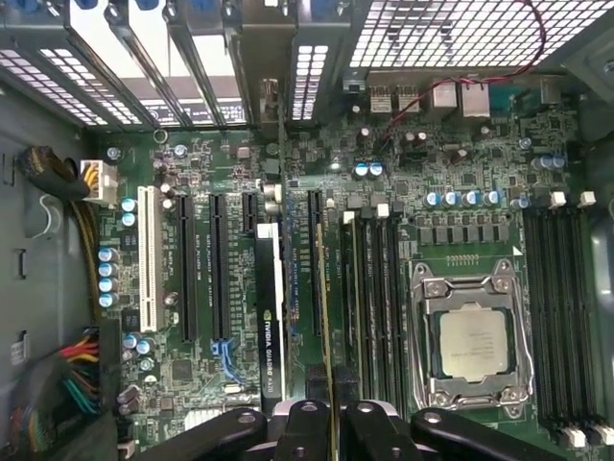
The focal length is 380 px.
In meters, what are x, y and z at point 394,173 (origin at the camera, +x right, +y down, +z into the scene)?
(0.059, -0.041, 0.250)

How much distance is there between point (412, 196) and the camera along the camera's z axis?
0.250m

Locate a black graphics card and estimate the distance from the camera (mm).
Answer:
(267,318), 171 mm

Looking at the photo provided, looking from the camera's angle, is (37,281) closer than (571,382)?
Yes

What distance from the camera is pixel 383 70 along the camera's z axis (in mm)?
217

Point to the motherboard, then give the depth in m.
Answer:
(241, 155), 0.243 m

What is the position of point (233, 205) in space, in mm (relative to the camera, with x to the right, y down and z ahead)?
(-46, -20, 242)

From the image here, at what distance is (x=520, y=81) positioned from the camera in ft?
0.772

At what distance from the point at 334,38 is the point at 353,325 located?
0.535 feet

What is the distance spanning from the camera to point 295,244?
24.3 cm

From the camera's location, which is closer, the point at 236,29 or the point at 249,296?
the point at 236,29

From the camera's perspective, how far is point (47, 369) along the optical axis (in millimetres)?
172

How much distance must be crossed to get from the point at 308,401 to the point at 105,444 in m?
0.138

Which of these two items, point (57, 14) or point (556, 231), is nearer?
point (57, 14)

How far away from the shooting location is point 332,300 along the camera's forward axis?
0.242 meters

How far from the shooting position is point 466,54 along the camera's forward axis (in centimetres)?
20.4

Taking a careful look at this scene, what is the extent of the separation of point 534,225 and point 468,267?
0.174 feet

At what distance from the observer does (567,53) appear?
20.6 cm

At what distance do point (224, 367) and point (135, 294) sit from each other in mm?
72

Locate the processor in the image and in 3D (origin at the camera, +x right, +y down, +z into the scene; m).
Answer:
[472, 344], at (0.106, 0.068, 0.239)
